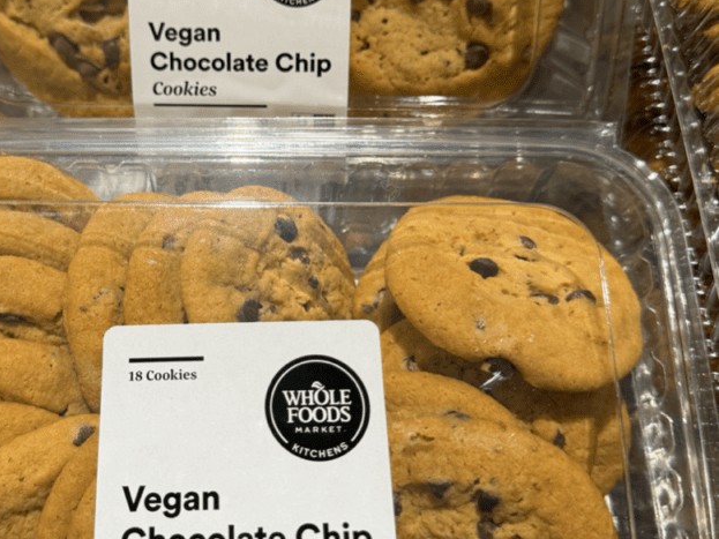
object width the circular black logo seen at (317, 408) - 3 cm.
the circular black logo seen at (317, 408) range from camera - 36 cm.
